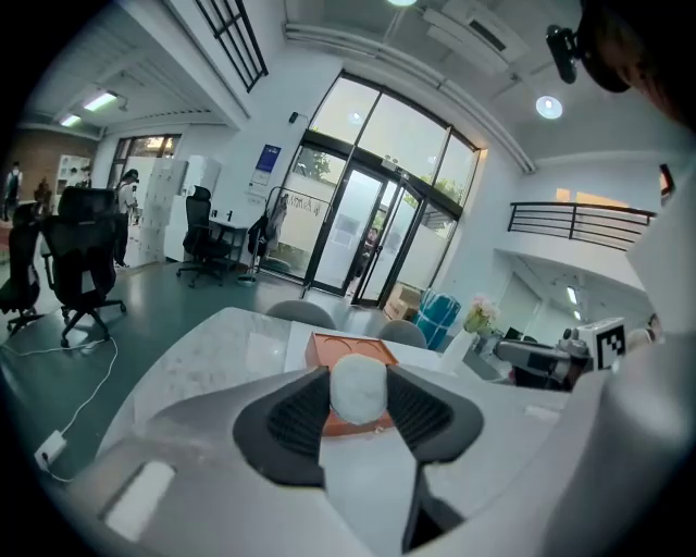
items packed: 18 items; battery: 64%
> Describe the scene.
A gripper with black ribbed fingers holds a pale round object above a white table in a bright, high-ceilinged office. Behind the table are tall glass doors, with black office chairs on a green floor to the left. A railed balcony is on the upper right, and a few people are in the background.
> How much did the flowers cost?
I can't tell what the flowers cost from a photo.
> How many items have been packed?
18 items
> Where along the depth axis is point (414, 275), counting from the camera? Round it.
3.1 metres or so.
> Would the orange box @ (348, 348) be more than 0.2 metres from the camera in this shot? True or false?
true
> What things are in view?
There is a gripper holding a round white object, an open orange box, a white table, office chairs, glass doors, flowers, a blue wrapped pack and a few people.
